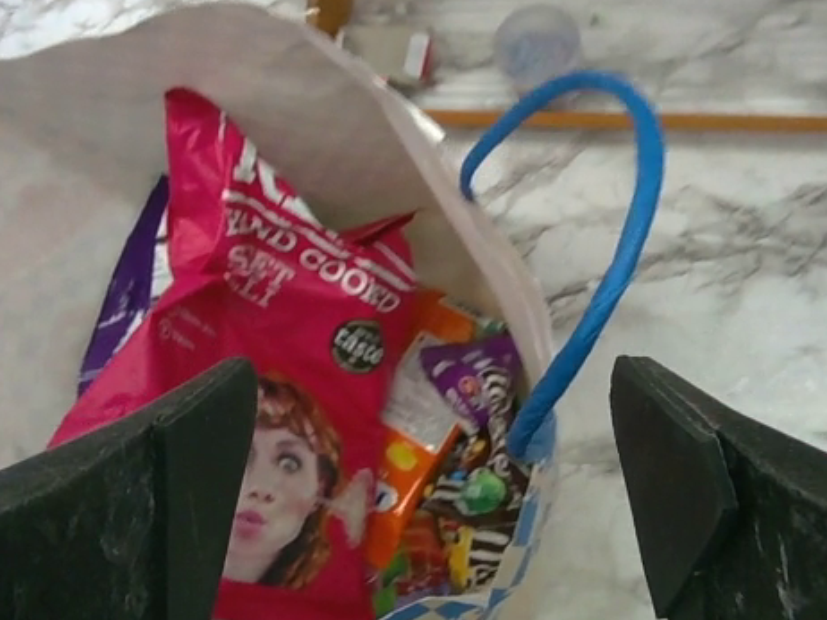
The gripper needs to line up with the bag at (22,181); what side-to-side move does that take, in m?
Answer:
left 0.198
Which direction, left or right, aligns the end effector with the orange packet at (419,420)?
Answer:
left
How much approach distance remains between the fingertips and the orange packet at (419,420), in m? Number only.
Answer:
0.118
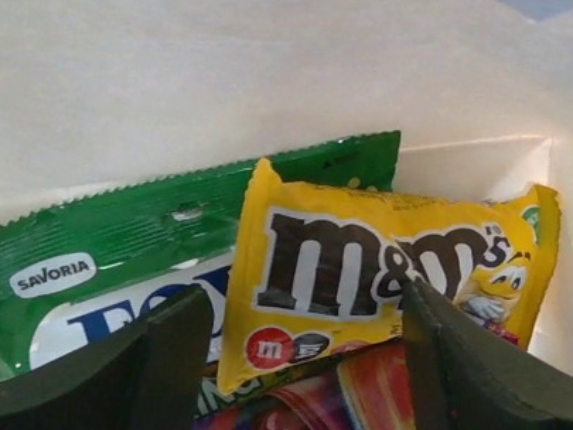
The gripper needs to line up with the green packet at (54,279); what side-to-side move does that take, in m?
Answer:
left 0.070
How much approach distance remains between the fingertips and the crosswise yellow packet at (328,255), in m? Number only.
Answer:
0.007
